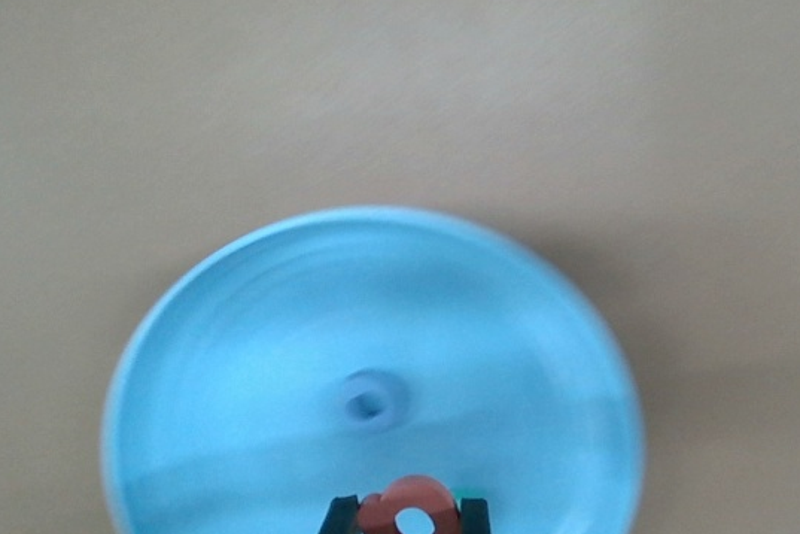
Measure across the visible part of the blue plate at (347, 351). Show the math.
Real size ≈ 19.0 cm
Opposite edges: (108, 405), (635, 398)
Apparent size = √((635 - 108)² + (405 - 398)²) = 527 px
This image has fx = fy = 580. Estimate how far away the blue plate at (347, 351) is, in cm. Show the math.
Depth = focal length × real size / apparent size = 580 × 19.0 / 527 = 20.9 cm
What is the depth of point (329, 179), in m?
0.216
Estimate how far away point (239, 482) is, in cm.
23.3
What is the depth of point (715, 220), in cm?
22.3
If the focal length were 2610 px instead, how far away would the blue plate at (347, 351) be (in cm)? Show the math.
Depth = focal length × real size / apparent size = 2610 × 19.0 / 527 = 94.1 cm
